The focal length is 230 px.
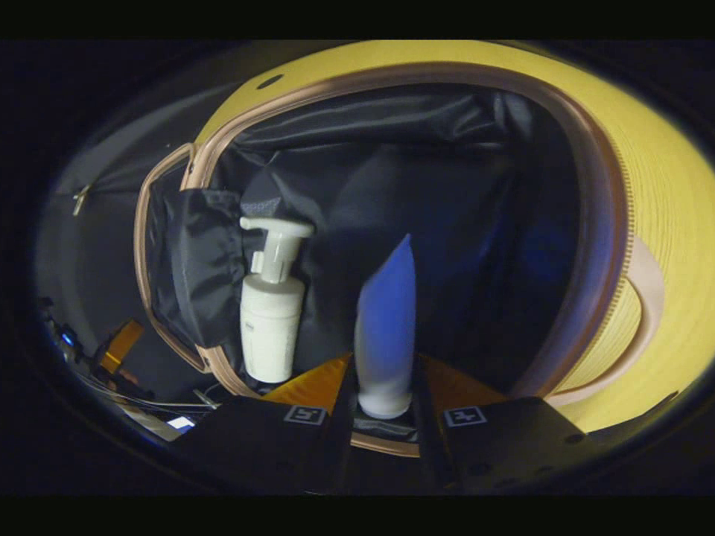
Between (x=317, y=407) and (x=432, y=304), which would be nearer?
(x=317, y=407)

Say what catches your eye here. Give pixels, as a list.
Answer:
- bench (681,201)
- pump bottle (270,327)
- pale squeeze tube (387,327)

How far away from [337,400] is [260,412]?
38 millimetres

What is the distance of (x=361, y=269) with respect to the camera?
0.514ft

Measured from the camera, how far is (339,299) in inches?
6.52

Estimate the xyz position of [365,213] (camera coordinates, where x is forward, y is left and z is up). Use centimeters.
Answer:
(15.2, -0.5, 4.3)

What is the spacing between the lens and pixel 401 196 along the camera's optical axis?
0.468 feet

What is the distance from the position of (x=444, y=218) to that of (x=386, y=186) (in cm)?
4.6

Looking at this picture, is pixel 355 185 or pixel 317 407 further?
pixel 355 185

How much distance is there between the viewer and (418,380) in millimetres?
102

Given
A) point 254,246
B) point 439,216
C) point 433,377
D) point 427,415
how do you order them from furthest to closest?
point 254,246
point 439,216
point 433,377
point 427,415

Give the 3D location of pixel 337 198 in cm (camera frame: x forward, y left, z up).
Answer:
(15.8, 1.6, 5.8)

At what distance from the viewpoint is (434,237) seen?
0.138 metres

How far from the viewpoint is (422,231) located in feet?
0.461

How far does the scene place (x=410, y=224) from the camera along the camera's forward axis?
0.143 meters

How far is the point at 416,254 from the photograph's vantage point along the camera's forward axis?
0.466 ft

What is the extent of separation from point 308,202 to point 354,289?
0.083m

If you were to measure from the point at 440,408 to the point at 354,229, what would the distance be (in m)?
0.133
